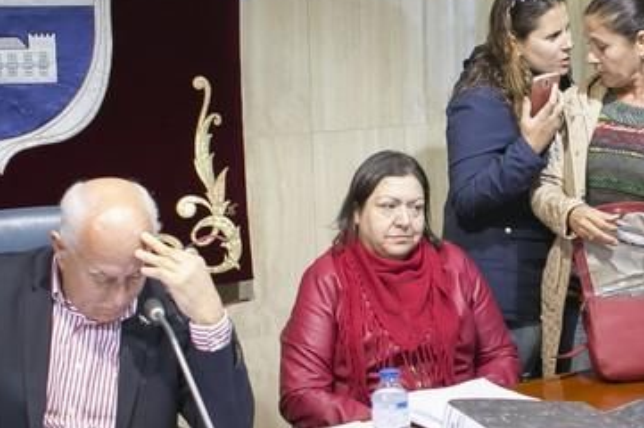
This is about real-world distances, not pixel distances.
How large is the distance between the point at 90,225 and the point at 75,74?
44.9 inches

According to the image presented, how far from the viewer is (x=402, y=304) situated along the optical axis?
249 cm

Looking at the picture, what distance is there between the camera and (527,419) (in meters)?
1.83

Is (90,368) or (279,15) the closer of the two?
(90,368)

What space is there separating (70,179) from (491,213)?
1.04 m

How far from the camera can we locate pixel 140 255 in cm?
192

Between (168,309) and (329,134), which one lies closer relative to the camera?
(168,309)

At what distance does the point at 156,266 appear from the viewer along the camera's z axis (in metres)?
1.92

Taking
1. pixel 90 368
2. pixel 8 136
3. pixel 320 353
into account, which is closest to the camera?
pixel 90 368

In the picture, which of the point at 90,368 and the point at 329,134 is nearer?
the point at 90,368

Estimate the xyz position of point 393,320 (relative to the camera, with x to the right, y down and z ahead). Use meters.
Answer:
(0.15, 0.22, 2.47)

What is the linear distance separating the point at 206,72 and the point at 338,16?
46 cm

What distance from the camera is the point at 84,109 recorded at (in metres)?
3.01

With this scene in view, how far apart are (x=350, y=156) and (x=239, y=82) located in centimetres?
44

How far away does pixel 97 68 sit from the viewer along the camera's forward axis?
9.89 feet

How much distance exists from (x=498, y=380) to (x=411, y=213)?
1.28ft

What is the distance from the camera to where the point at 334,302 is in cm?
247

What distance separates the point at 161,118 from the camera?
3.12 m

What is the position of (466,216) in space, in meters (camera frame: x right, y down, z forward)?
(0.34, 0.01, 2.85)

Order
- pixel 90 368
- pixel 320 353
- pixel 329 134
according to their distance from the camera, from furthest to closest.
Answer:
pixel 329 134 > pixel 320 353 > pixel 90 368

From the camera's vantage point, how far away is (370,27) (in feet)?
11.4

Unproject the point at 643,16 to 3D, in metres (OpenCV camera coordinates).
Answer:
(0.70, -0.43, 2.65)

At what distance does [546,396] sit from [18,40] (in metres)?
1.52
